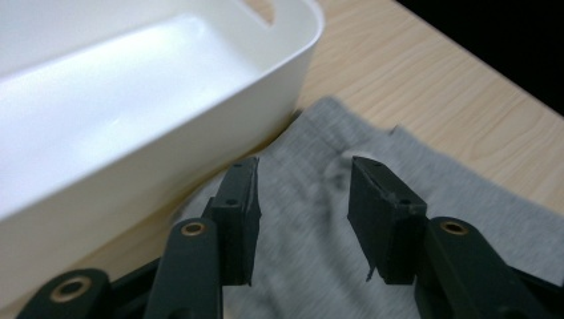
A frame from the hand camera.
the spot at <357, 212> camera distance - 97 millimeters
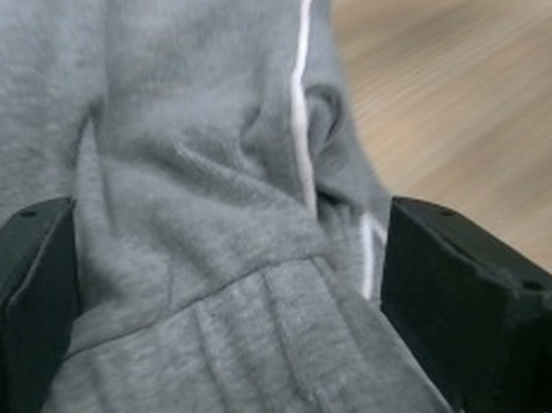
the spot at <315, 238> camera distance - 102 millimeters
